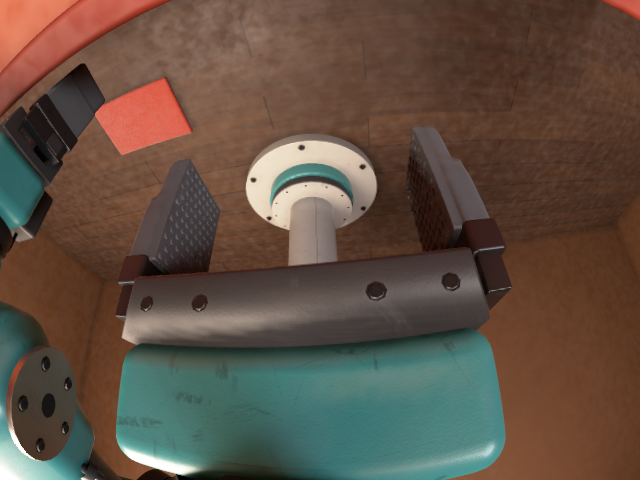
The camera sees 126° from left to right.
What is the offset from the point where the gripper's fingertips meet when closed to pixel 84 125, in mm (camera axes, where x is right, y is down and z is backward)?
(-151, -46, -13)

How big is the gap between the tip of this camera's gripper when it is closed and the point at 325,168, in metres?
0.946

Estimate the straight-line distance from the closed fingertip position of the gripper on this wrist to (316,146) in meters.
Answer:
0.907

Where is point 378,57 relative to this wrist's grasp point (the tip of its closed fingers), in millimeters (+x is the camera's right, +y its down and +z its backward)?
(184, -521, -622)

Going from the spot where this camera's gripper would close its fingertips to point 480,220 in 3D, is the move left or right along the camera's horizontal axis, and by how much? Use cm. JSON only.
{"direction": "right", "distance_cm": 5.4}

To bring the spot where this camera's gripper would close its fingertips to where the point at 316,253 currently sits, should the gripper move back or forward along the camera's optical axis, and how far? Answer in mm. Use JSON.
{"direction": "forward", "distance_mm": 799}

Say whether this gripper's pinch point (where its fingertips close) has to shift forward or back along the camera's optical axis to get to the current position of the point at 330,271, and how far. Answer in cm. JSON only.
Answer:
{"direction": "back", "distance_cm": 5.9}

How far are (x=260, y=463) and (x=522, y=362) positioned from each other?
1.713 meters

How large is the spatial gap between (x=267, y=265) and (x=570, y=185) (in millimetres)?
1869

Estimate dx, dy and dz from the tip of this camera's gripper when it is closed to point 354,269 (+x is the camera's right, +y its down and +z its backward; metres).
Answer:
(0.016, 0.038, 0.060)

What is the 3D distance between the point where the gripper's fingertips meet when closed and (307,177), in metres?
0.910

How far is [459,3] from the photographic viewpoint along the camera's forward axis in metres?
0.574

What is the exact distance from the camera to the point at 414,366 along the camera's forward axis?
2.06 inches

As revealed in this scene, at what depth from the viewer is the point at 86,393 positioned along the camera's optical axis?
1401mm

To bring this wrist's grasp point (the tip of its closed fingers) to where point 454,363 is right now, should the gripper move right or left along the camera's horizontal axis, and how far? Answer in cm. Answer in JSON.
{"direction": "right", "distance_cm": 3.5}

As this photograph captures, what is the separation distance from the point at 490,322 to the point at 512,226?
59.4cm

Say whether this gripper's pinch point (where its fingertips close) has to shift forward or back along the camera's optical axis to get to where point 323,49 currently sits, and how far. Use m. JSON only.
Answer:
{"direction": "forward", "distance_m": 0.602}

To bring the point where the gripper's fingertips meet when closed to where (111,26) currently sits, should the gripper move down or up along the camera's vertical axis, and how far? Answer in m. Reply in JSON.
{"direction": "up", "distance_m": 0.066}

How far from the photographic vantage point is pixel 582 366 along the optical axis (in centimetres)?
108.0

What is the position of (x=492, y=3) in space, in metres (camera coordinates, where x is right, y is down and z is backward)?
(0.511, -0.701, -0.551)
